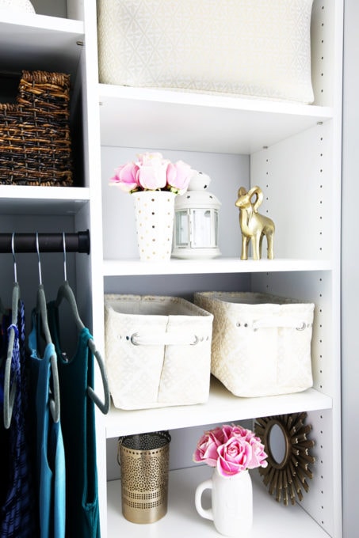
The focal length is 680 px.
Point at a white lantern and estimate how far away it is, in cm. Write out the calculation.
Location: (196, 221)
Edge pixels: (193, 258), (200, 172)
Size in pixels = √((200 − 193)² + (258 − 172)²) = 86 px
Real size ≈ 20.6 cm
Depth = focal length × real size ÷ size in pixels = 680 × 20.6 ÷ 86 = 162.9 cm
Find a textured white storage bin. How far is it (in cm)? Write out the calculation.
Location: (259, 342)
Edge pixels: (204, 292), (308, 387)
Size in pixels = √((308 − 204)² + (387 − 292)²) = 141 px
Real size ≈ 32.3 cm
Depth = focal length × real size ÷ size in pixels = 680 × 32.3 ÷ 141 = 155.8 cm
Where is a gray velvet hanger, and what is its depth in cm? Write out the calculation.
Location: (48, 340)
Edge pixels: (37, 234), (58, 421)
Size in pixels = √((58 − 37)² + (421 − 234)²) = 188 px
Real size ≈ 34.3 cm
Depth = focal length × real size ÷ size in pixels = 680 × 34.3 ÷ 188 = 124.1 cm
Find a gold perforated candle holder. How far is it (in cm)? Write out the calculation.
Location: (144, 475)
Edge pixels: (143, 522), (146, 433)
Size in pixels = √((146 − 143)² + (522 − 433)²) = 89 px
Real size ≈ 21.2 cm
Depth = focal length × real size ÷ size in pixels = 680 × 21.2 ÷ 89 = 162.0 cm
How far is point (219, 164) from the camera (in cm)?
188.8
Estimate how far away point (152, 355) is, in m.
1.467
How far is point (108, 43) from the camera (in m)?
1.428
